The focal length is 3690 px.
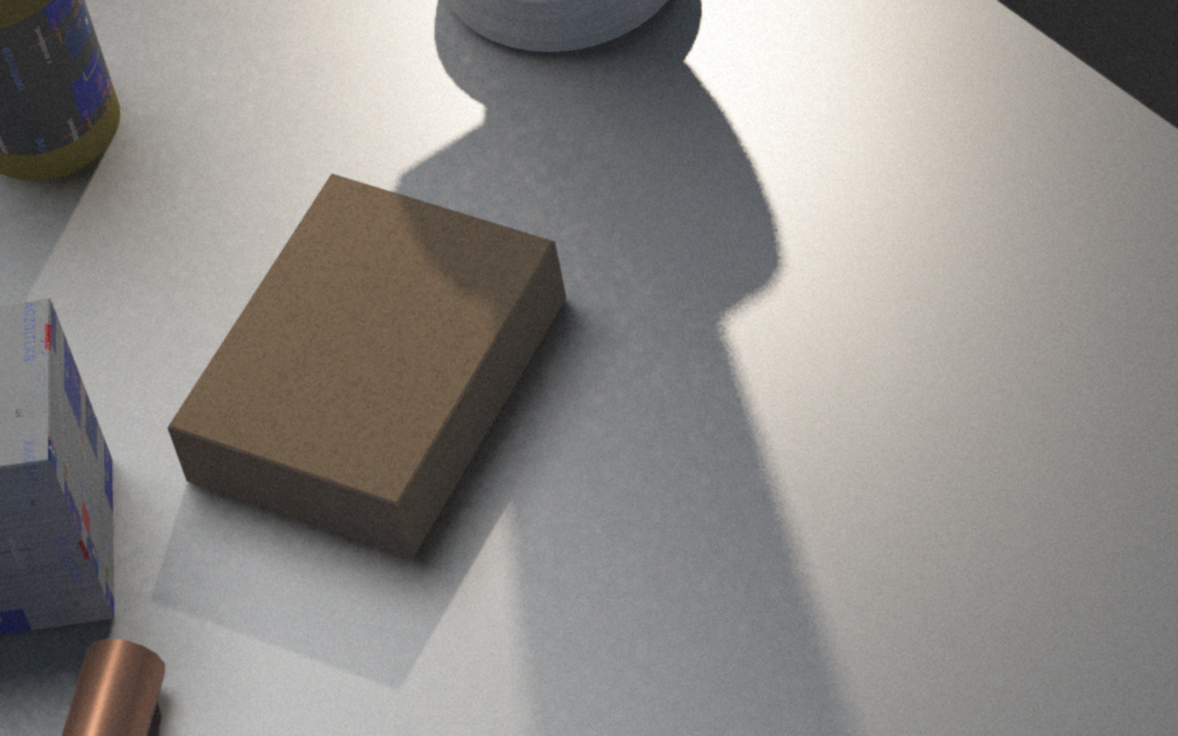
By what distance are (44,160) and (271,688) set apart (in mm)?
249

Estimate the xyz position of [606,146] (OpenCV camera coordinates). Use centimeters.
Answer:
(0.7, -8.1, 134.9)

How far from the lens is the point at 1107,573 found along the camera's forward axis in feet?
3.979

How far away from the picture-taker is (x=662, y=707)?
47.34 inches

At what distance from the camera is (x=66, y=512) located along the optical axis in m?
1.198

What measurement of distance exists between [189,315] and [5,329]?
125 mm

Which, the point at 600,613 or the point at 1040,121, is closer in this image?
the point at 600,613

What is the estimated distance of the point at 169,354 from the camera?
1.315 metres

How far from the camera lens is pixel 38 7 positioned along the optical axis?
1.307 m

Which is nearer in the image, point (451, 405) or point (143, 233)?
point (451, 405)

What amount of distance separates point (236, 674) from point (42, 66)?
24.5cm

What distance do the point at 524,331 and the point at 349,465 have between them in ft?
0.285

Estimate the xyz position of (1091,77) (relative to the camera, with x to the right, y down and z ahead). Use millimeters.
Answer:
(183, -106, 1341)

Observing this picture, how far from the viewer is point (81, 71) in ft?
4.411

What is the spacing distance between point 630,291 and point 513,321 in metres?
0.057

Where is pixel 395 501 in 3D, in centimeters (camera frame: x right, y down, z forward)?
(-6.4, 4.4, 122.3)

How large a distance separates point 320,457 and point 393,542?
0.038 metres

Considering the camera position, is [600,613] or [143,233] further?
[143,233]

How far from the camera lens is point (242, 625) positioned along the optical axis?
1242 mm

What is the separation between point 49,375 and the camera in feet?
3.925

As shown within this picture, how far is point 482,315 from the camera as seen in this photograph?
1266mm
